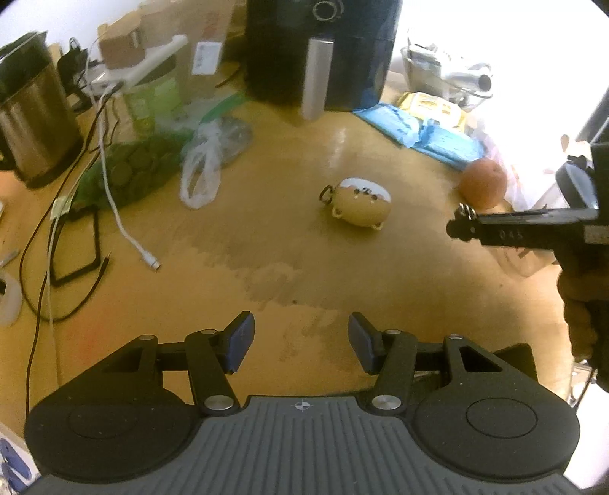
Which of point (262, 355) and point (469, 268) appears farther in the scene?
point (469, 268)

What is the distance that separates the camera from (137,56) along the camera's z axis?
0.261m

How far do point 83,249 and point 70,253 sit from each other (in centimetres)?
2.5

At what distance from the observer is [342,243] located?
32.6 centimetres

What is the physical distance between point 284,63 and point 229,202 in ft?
0.807

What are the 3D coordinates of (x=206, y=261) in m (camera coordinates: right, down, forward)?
(-0.105, 0.007, 0.298)

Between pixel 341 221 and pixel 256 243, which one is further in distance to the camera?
pixel 341 221

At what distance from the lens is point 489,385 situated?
54mm

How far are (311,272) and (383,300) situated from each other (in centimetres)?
8.4

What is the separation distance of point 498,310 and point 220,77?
65.1 cm

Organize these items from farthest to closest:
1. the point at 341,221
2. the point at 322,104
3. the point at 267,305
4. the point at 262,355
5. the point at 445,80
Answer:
the point at 445,80 → the point at 322,104 → the point at 341,221 → the point at 267,305 → the point at 262,355

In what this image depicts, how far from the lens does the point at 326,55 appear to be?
0.308 meters

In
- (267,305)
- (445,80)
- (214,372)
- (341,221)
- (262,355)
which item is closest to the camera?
(214,372)

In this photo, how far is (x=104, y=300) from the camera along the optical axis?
0.260 metres

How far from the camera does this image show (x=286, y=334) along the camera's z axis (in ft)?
0.885

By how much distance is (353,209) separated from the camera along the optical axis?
1.022 ft

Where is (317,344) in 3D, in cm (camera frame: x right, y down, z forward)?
(1.4, 8.7, 26.8)

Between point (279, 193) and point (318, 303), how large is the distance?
150mm

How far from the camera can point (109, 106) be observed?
0.436 metres

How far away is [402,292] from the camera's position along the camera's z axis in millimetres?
303

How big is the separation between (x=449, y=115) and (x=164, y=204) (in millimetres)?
507

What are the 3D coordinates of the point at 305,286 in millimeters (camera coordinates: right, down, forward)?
(2, 33, 296)

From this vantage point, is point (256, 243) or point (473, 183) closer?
point (256, 243)
